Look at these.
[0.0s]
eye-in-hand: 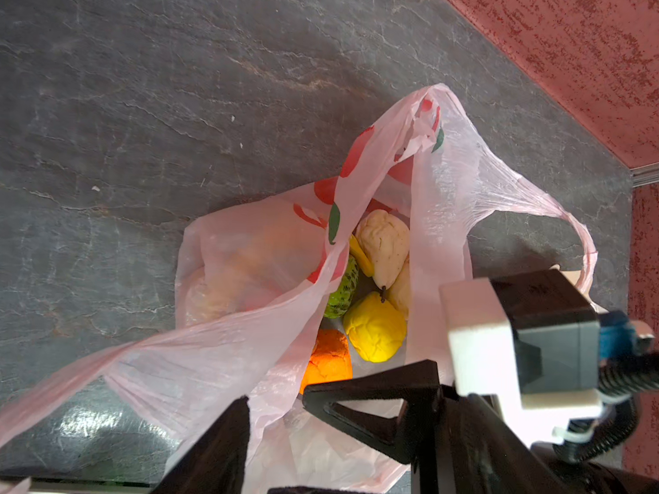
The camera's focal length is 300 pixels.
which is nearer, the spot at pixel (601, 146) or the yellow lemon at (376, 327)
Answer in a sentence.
I'd say the yellow lemon at (376, 327).
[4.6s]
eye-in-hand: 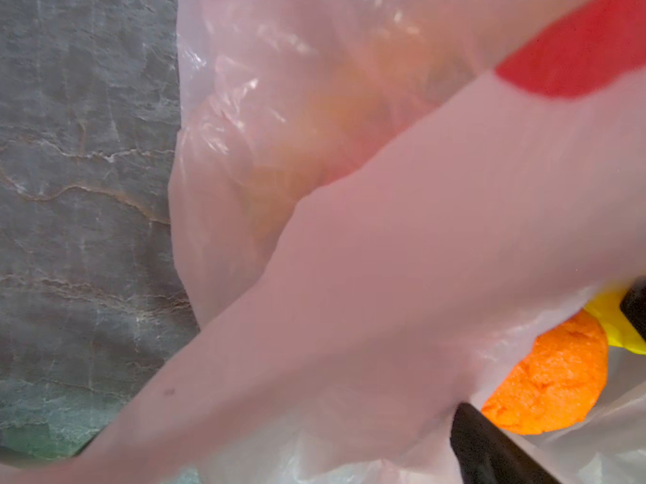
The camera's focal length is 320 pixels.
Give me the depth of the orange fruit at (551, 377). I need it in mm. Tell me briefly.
About 120 millimetres from the camera.
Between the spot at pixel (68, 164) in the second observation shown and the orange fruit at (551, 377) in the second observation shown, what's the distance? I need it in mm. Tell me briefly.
Just about 209 millimetres.
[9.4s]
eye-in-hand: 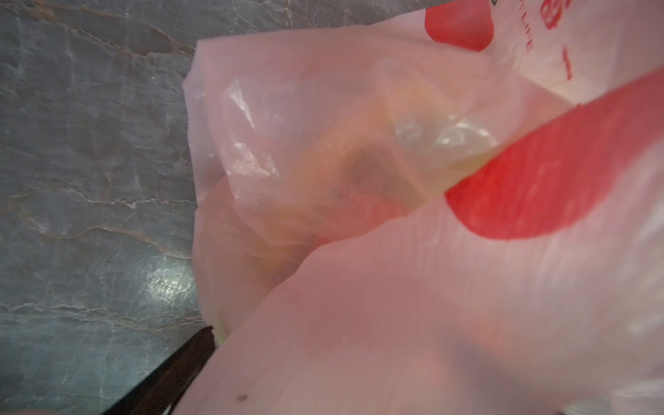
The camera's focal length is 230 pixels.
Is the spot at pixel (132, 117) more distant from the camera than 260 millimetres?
No.
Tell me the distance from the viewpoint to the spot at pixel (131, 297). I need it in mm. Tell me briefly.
131 millimetres.
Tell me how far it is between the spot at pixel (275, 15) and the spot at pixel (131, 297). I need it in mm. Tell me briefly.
Straight line: 177 millimetres.
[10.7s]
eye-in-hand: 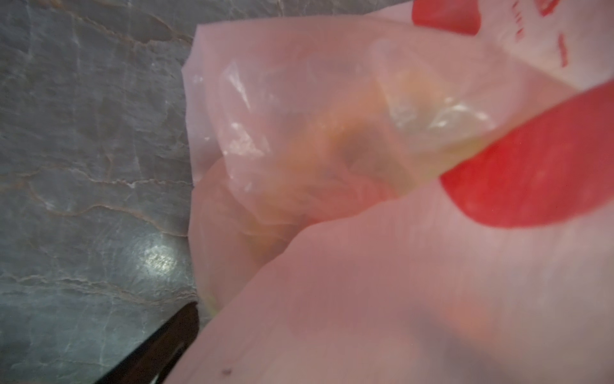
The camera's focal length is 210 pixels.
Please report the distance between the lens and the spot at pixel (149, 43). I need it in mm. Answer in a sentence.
I'd say 126 millimetres.
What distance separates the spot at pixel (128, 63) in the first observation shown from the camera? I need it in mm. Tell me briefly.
Maybe 314 millimetres.
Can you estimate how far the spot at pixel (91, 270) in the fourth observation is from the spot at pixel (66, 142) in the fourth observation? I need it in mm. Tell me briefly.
Approximately 68 millimetres.
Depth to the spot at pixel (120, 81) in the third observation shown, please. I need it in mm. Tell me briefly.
Depth: 126 millimetres.
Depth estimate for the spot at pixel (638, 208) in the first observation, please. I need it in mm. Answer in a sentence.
The spot at pixel (638, 208) in the first observation sits about 711 millimetres away.
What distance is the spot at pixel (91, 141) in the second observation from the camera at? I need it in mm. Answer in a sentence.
It's about 136 millimetres away.
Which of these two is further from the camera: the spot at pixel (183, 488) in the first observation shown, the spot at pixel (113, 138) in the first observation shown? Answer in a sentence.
The spot at pixel (113, 138) in the first observation shown is more distant.
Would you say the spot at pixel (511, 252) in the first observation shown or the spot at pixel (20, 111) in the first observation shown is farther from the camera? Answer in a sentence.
That would be the spot at pixel (511, 252) in the first observation shown.
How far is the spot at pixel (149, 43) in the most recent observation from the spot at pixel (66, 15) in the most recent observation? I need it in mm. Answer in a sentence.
I get 39 millimetres.
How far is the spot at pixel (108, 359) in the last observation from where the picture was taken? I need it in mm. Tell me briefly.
Around 128 millimetres.
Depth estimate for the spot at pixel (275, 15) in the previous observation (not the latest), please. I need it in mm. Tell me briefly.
Roughly 145 millimetres.
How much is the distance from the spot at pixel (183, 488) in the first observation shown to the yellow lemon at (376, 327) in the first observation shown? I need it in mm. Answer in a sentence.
They're about 277 millimetres apart.
